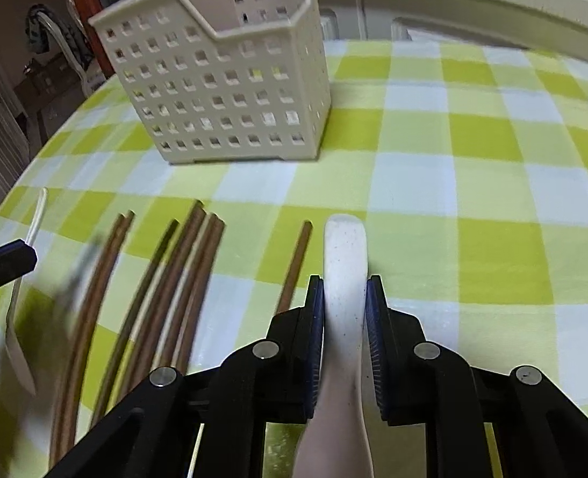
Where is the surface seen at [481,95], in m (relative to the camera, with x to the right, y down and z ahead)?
(0.173, -0.132, 0.253)

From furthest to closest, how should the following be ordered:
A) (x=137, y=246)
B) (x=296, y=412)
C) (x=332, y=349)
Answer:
(x=137, y=246) > (x=332, y=349) > (x=296, y=412)

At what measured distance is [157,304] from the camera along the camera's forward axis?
0.20m

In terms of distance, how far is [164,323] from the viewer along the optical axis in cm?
18.9

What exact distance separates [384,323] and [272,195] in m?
0.15

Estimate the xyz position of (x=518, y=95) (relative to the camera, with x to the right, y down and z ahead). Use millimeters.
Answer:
(214, -136, 244)

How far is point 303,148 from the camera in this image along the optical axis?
233mm

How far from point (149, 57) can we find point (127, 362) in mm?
197

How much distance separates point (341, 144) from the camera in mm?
249

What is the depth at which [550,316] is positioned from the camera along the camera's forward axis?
0.444 ft

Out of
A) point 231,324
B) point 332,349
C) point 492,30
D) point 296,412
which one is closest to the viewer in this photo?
point 296,412

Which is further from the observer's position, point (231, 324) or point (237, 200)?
point (237, 200)

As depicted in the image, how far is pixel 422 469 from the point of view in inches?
4.52

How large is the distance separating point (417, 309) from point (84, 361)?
0.712 feet

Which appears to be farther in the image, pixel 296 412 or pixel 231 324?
pixel 231 324

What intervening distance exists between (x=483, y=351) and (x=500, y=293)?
3.5cm

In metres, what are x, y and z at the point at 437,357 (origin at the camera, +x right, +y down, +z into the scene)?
(0.035, 0.030, 0.074)

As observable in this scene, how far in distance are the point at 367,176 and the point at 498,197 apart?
0.09 meters

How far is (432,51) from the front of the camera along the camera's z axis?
319 millimetres

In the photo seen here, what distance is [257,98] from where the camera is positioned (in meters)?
0.20

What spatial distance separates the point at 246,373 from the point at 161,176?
0.25m

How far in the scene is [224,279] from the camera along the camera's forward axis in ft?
0.66

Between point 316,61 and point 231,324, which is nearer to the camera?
point 231,324
